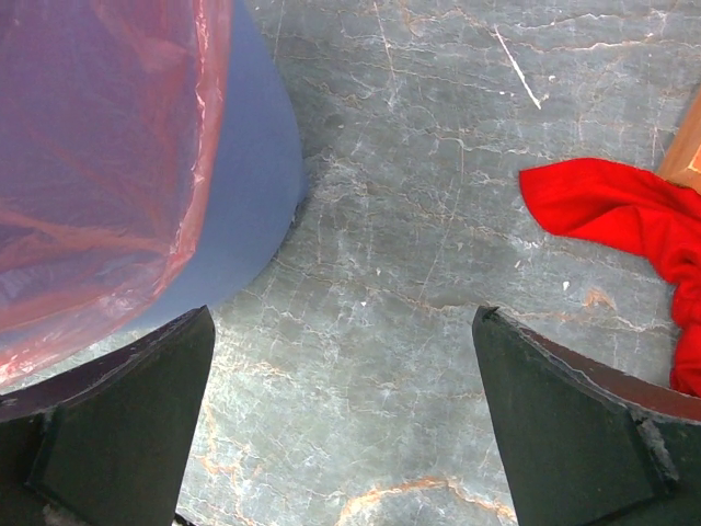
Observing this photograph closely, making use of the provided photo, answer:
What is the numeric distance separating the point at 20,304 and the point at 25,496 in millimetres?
68

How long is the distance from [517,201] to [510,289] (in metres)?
0.06

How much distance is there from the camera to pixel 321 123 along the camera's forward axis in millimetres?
344

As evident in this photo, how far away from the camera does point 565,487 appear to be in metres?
0.09

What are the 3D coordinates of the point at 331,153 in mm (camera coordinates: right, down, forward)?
(-14, -78, 340)

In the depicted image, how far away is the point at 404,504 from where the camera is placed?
1.010 ft

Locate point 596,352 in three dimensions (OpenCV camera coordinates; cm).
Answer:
(15.7, 5.7, 30.1)

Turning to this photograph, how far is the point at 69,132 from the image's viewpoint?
0.10m

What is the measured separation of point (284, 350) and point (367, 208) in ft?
0.38

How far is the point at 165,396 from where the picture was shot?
11.0 cm

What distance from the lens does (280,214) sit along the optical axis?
0.28 meters

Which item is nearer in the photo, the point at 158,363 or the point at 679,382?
the point at 158,363

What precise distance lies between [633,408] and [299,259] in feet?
0.91

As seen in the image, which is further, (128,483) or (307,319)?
(307,319)

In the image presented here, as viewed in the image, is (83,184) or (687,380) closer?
(83,184)

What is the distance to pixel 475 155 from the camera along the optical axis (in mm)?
325

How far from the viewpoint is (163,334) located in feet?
0.38

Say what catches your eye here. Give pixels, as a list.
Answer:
- bin (246, 164)
